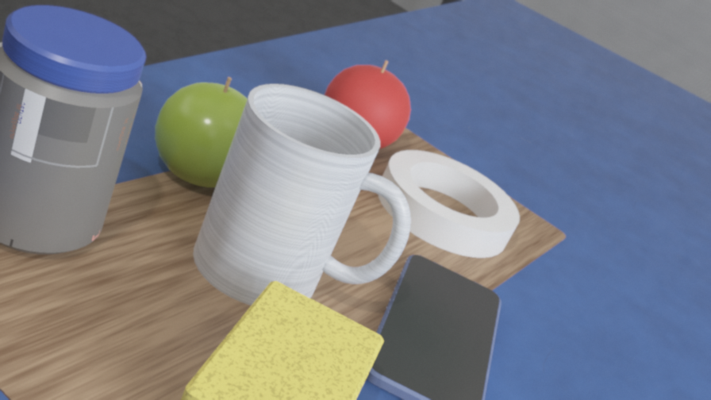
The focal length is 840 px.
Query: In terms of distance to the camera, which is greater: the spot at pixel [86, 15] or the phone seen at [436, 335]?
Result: phone seen at [436, 335]
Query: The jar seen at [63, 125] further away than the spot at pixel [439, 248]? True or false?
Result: false
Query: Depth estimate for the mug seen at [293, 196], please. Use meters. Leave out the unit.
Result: 0.441
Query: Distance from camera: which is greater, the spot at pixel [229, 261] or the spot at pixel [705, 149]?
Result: spot at pixel [705, 149]
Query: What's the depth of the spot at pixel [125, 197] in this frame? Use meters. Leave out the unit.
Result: 0.518
